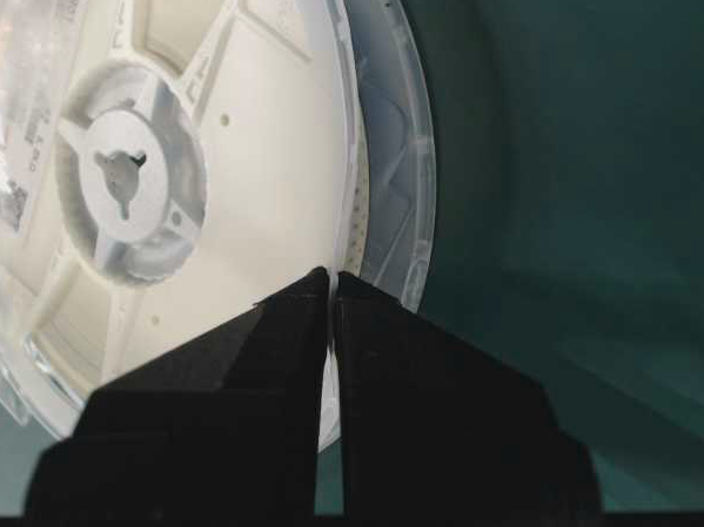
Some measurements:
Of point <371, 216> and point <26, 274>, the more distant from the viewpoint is point <26, 274>.
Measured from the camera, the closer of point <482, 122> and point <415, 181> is point <482, 122>.
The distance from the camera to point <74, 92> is 8.4 in.
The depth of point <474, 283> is 6.1 in.
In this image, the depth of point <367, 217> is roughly 6.8 in.
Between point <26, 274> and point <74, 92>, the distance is 2.6 in.
